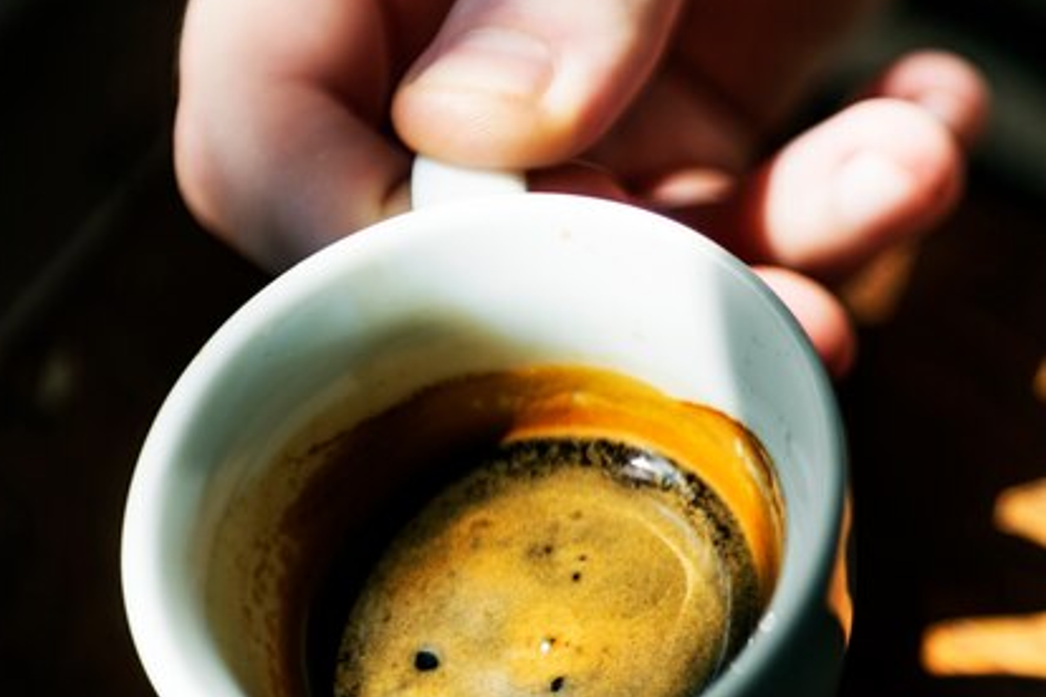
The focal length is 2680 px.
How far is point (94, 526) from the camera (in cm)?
31.2
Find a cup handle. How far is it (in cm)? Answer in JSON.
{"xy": [458, 183], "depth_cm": 26.4}
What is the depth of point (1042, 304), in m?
0.30
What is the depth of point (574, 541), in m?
0.28
